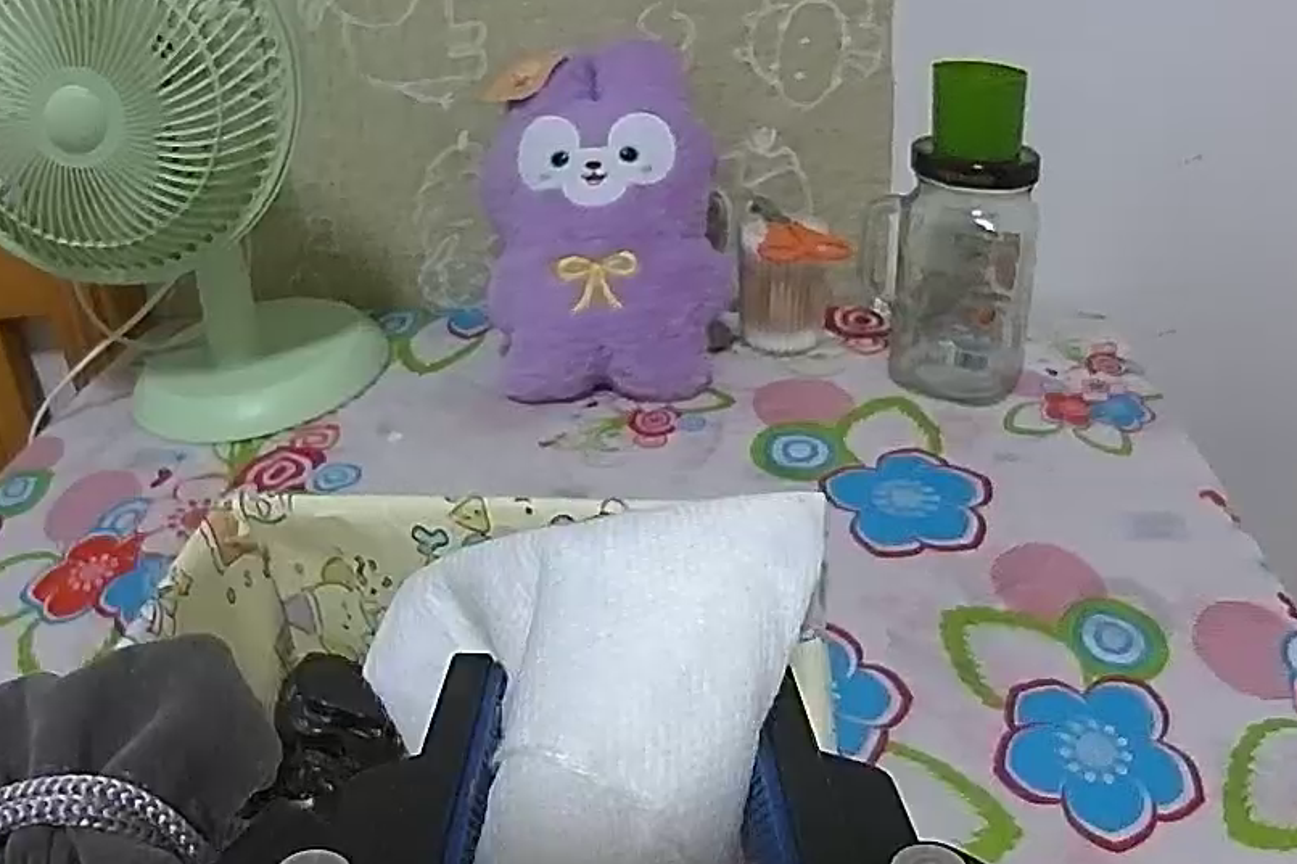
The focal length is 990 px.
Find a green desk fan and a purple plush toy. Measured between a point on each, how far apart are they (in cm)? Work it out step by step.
Green desk fan: at (108, 39), depth ≈ 39.8 cm
Purple plush toy: at (609, 279), depth ≈ 53.8 cm
Offset in the image plane ≈ 25.7 cm
Depth offset = 53.8 - 39.8 = 14.0 cm
Distance = √(offset in the image plane² + depth offset²) = √(25.7² + 14.0²) = 29.3 cm
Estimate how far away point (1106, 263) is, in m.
0.631
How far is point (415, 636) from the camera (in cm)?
13.5
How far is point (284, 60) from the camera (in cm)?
43.6
